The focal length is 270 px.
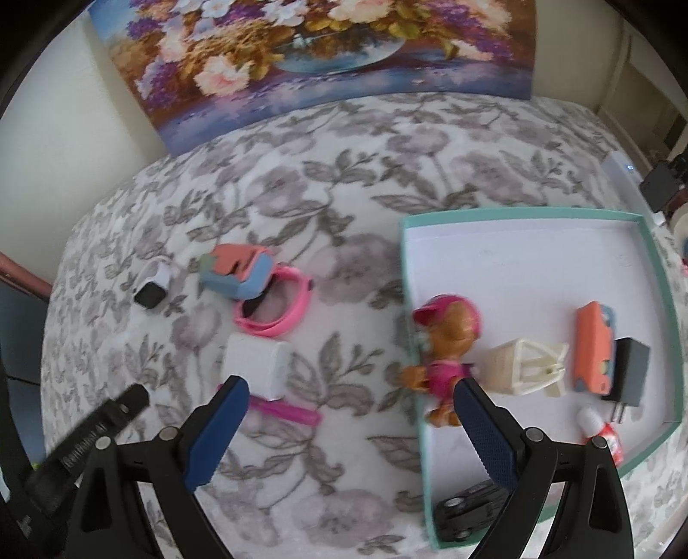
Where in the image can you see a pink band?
[276, 308]

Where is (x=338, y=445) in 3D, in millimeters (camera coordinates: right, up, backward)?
(-8, -102, -169)

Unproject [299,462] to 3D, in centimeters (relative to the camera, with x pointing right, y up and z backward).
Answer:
(-3.7, -11.9, -16.9)

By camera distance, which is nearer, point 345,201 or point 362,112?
point 345,201

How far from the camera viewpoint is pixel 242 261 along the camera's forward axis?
0.18m

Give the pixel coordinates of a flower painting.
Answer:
(300, 56)

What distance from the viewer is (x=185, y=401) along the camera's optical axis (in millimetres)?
199

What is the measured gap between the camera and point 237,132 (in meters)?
0.31

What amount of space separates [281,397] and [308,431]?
0.106ft

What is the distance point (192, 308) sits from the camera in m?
0.23

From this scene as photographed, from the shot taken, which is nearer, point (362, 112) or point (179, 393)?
point (179, 393)

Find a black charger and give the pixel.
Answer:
(630, 373)

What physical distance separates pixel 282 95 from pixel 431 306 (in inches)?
13.70

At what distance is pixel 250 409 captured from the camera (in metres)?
0.19

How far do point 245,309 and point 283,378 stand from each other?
6.3 centimetres

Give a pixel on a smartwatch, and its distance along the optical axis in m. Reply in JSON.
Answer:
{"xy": [150, 288], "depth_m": 0.220}

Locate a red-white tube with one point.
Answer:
(614, 443)

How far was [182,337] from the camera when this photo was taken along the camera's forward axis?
21.9cm

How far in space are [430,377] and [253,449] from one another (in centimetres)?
14.7

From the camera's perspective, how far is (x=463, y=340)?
5.28 inches

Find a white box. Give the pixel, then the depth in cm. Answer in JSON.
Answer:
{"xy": [256, 359], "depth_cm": 17.2}

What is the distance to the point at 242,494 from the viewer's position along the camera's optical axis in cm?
16.5

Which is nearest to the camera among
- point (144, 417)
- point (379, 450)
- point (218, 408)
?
point (218, 408)
